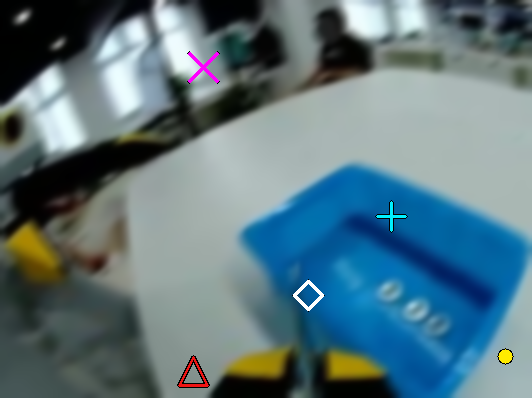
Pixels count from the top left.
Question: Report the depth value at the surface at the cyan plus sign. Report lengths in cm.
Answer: 19.7 centimetres.

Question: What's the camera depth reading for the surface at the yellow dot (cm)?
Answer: 8.4 centimetres.

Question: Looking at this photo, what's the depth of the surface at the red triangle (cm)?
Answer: 15.7 centimetres.

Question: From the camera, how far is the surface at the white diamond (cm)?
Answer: 18.6 centimetres.

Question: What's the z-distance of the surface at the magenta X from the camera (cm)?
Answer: 340.6 centimetres.

